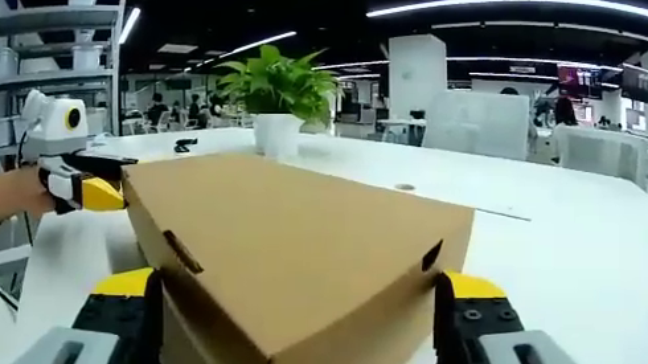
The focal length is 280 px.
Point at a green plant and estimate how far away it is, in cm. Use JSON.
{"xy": [273, 84], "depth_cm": 77.7}
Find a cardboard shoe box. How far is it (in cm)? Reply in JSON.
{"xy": [299, 270], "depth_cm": 9.0}
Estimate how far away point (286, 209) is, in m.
0.148
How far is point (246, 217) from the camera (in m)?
0.137
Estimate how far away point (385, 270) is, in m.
0.087
